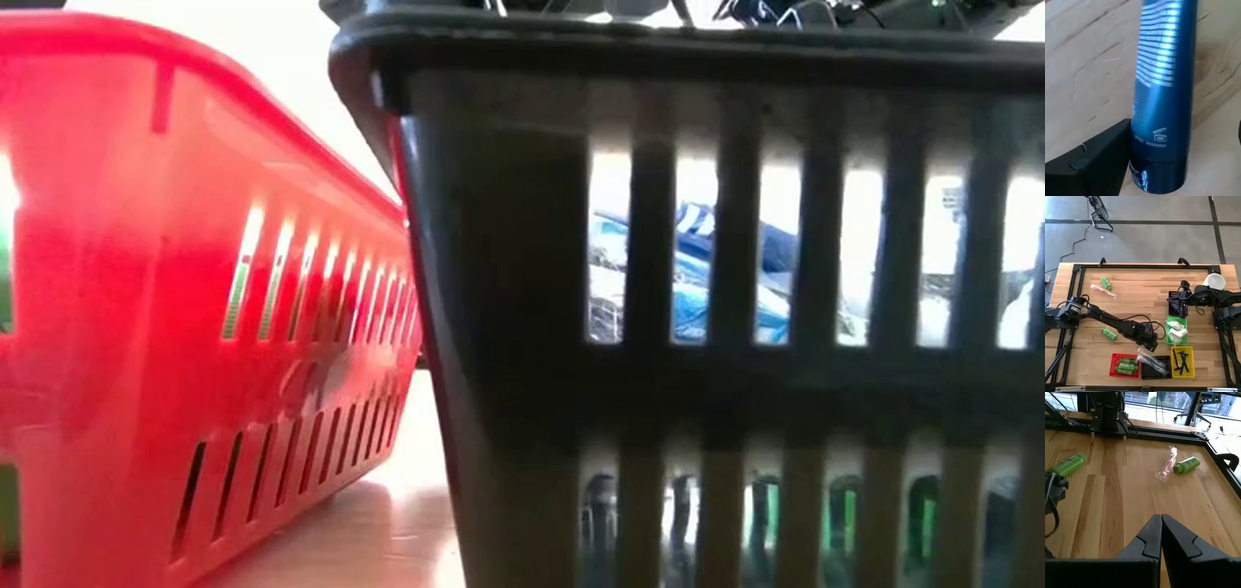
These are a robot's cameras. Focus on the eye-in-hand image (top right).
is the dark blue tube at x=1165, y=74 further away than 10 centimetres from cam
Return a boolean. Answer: false
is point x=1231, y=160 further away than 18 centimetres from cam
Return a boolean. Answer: false
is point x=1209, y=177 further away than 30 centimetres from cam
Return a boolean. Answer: false
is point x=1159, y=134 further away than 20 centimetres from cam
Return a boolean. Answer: false
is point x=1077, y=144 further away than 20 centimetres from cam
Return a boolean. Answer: false
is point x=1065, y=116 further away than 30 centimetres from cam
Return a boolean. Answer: false
